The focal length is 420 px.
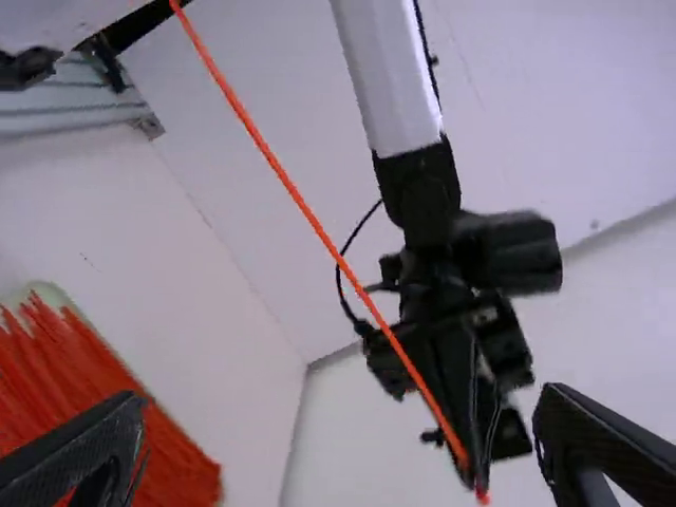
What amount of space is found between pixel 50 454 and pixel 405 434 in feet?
2.368

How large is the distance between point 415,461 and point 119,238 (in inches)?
22.61

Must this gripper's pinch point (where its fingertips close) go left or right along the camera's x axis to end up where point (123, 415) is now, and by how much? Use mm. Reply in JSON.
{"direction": "left", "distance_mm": 46}

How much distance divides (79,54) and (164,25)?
159mm

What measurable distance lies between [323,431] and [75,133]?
678 millimetres

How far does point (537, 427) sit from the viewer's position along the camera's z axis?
9.6cm

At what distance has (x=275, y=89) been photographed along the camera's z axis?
2.568ft

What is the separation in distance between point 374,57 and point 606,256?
0.772 metres

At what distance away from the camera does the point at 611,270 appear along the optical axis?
793mm

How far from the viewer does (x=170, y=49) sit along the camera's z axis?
76.7 cm

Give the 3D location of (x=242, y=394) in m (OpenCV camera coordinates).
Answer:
(-0.170, 0.239, 0.725)

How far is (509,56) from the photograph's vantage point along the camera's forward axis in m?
0.744

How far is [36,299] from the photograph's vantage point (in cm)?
45.4

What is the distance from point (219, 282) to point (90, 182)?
0.295 metres

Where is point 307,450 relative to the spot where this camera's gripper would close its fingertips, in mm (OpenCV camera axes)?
(-61, 334, 696)

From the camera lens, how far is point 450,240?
1.015 ft

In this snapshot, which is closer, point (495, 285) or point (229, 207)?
point (495, 285)

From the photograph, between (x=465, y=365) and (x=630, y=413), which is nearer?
(x=465, y=365)

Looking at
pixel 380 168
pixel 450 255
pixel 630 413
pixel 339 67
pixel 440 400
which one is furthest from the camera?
pixel 339 67

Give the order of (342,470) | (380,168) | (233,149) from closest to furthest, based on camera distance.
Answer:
1. (380,168)
2. (342,470)
3. (233,149)

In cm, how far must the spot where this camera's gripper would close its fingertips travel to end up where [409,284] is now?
22.5

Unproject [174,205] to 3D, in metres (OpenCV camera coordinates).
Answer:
(-0.319, -0.103, 0.802)

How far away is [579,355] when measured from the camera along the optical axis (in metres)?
0.666

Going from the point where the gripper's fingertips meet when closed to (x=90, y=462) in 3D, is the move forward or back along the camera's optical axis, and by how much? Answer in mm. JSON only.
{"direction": "back", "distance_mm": 20}

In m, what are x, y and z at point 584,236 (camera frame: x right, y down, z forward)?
(0.518, -0.047, 0.868)

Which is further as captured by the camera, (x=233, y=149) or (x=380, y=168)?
(x=233, y=149)

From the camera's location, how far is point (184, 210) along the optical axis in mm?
827
